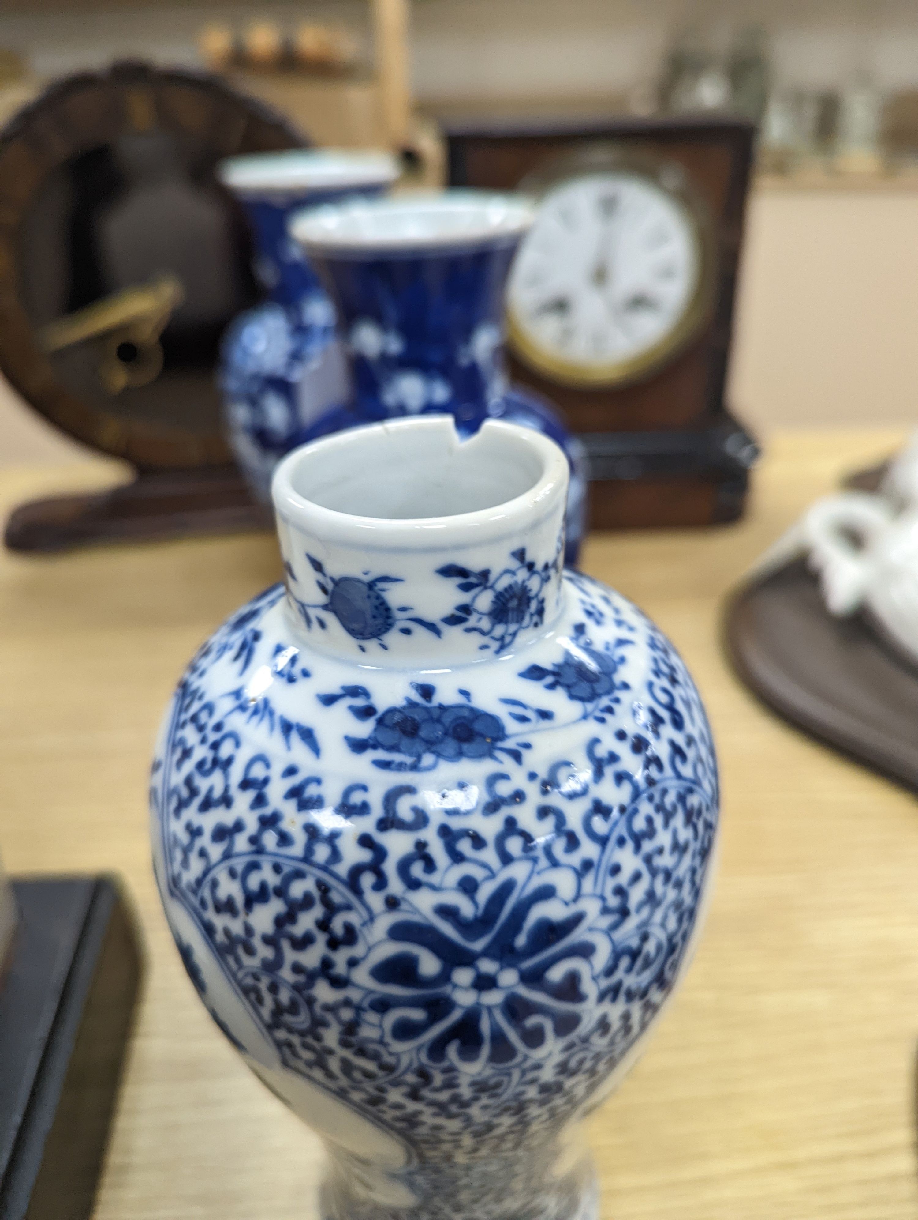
the blue and white porcelain vase at (429, 315) est. width (centimeters)	13.6
longest side of the small glass item on shelf at (860, 127) (centimeters)	9.9
the wooden clock case at (684, 397) measured length (centimeters)	24.4
the white clock dial est. width (centimeters)	10.2
viewer distance to the wooden clock case at (684, 397) (centimeters)	93.5
